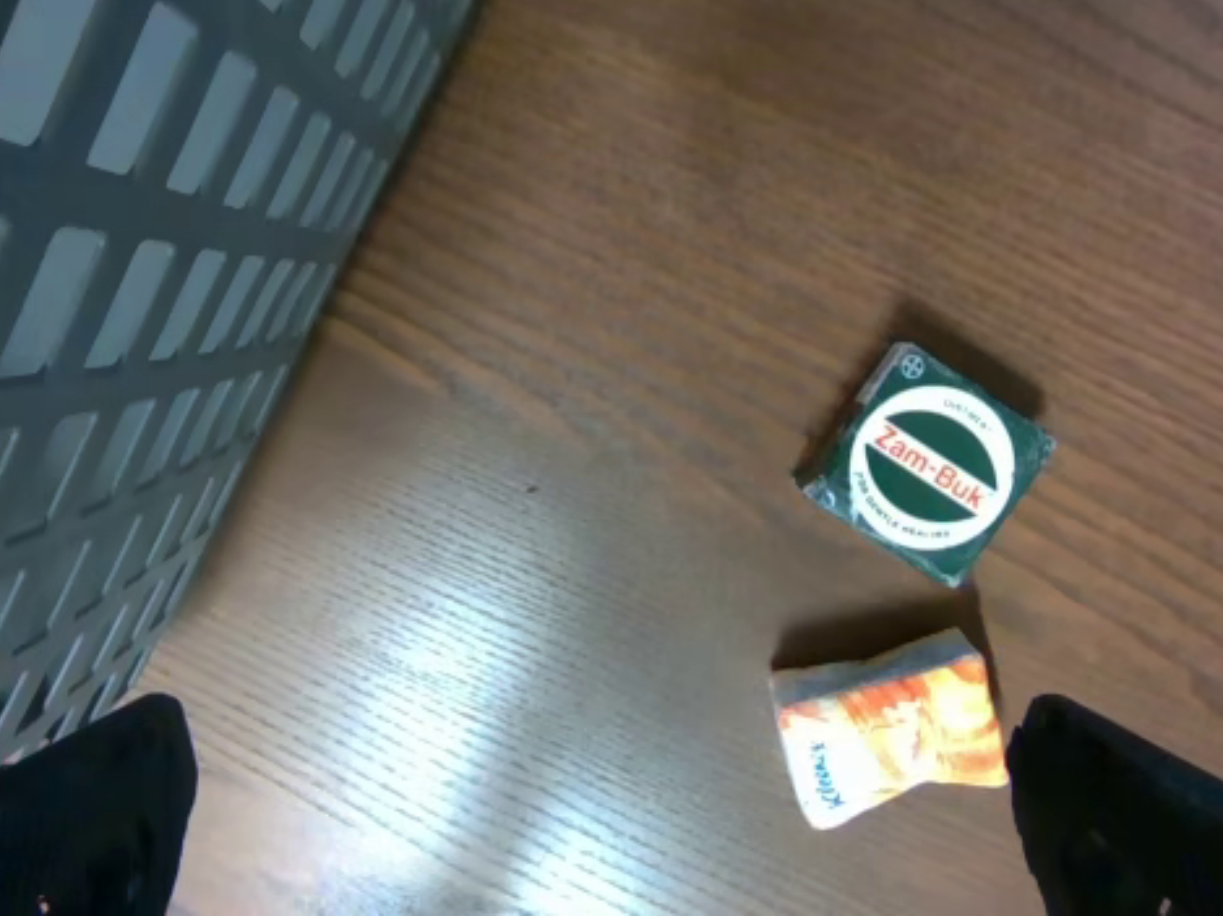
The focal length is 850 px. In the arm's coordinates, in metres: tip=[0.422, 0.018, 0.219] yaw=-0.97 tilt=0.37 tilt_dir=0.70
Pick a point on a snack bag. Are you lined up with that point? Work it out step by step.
Snack bag: at (885, 718)
Where the gripper would land: (613, 483)
Offset right in the picture ≈ 0.094 m
Offset up in the picture ≈ -0.074 m
Picture right, in the arm's axes = (cos(yaw), sin(yaw)) = (cos(-0.97), sin(-0.97)) = (0.565, -0.825)
Picture up, in the arm's axes = (-sin(yaw), cos(yaw)) = (0.825, 0.565)
Move = offset right · picture right + offset up · picture up = 0.094 · (0.565, -0.825) + (-0.074) · (0.825, 0.565) = (-0.008, -0.119) m
Target = tip + move = (0.422, 0.018) + (-0.008, -0.119) = (0.414, -0.101) m
Distance to move = √((-0.008)² + (-0.119)²) = 0.119 m
Lined up (within 0.02 m)? 0.119 ≥ 0.02, so no
